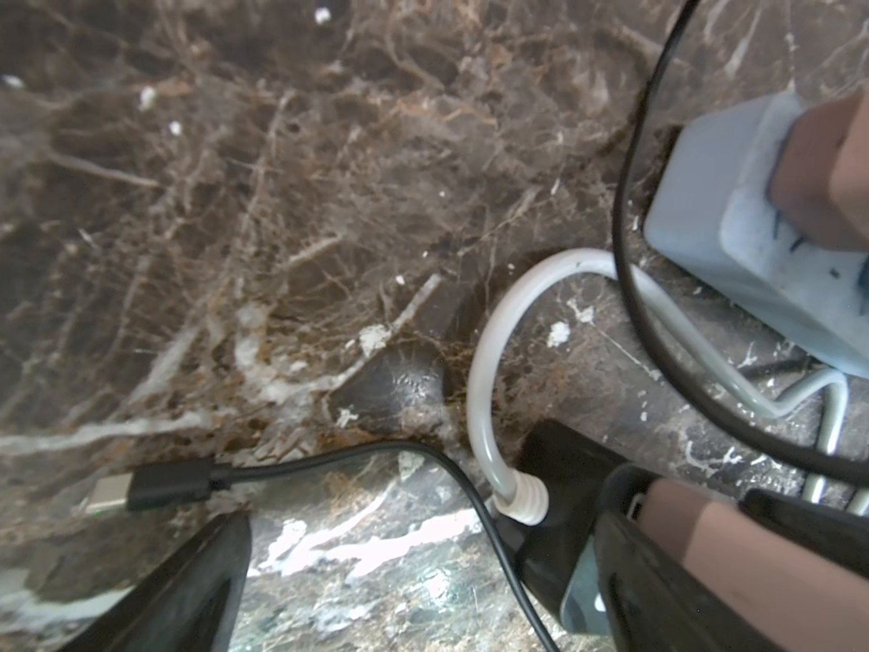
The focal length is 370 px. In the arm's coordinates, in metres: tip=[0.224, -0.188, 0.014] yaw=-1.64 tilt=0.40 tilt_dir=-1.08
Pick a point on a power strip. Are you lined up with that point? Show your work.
Power strip: pixel (715, 227)
Going straight down, the gripper lands at: (395, 485)
Gap right in the picture ≈ 0.088 m
Gap up in the picture ≈ 0.071 m
Picture right, in the arm's axes = (cos(yaw), sin(yaw)) = (cos(-1.64), sin(-1.64)) = (-0.069, -0.998)
Picture up, in the arm's axes = (-sin(yaw), cos(yaw)) = (0.998, -0.069)
Move = gap right × picture right + gap up × picture up = 0.088 × (-0.069, -0.998) + 0.071 × (0.998, -0.069) = (0.065, -0.093) m
New position = tip + move = (0.224, -0.188) + (0.065, -0.093) = (0.289, -0.281) m
Distance to move = √(0.065² + (-0.093)²) = 0.113 m
Lined up (within 0.02 m)? 0.113 ≥ 0.02, so no
